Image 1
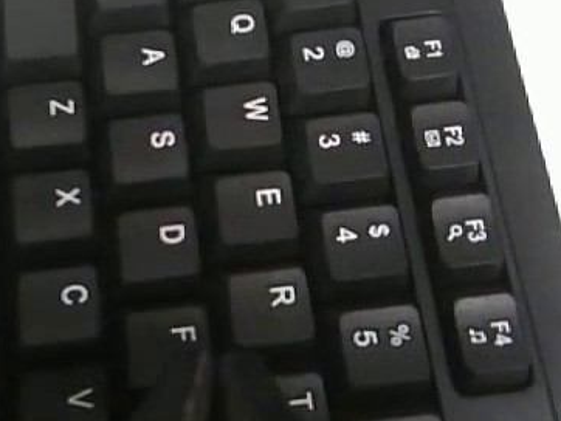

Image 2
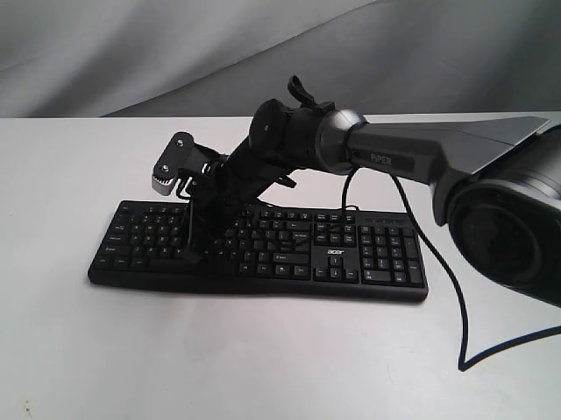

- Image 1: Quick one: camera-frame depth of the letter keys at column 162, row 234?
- Maybe 139 millimetres.
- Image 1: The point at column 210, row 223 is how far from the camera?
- Maybe 141 millimetres.
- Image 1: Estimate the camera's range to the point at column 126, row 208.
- Its depth is about 141 millimetres.
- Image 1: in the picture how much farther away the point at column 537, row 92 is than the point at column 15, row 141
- 34 millimetres farther.
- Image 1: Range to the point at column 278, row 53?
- 155 millimetres, roughly.
